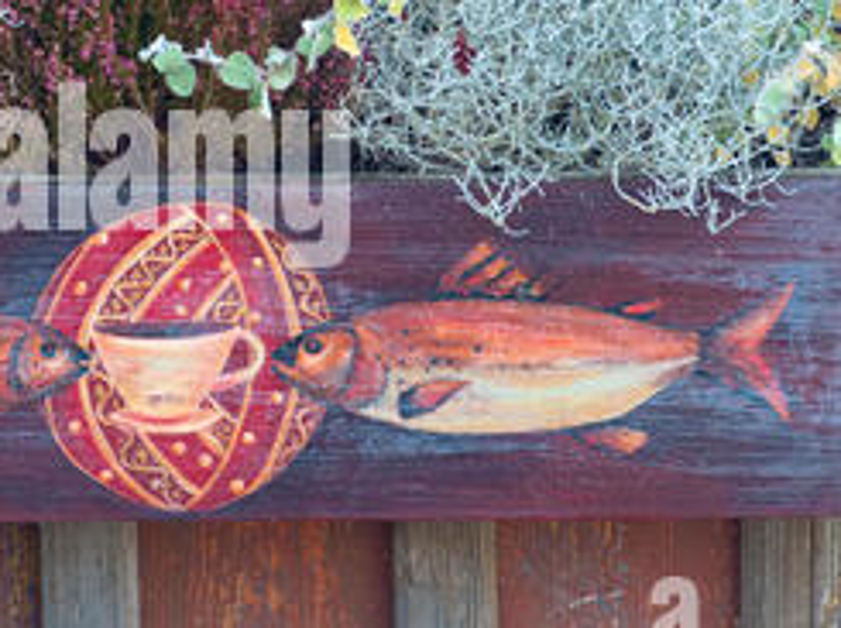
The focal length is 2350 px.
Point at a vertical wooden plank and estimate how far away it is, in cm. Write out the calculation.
Pixel: (266, 605)
Edges: (142, 605), (389, 609)
Span in pixels = sqrt((389 - 142)**2 + (609 - 605)**2) = 247 px
Actual span ~ 14.3 cm
Depth = focal length * actual span / span in pixels = 2350 * 14.3 / 247 = 136.1 cm
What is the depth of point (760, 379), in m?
1.26
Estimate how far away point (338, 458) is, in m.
1.26
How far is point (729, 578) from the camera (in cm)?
135.3
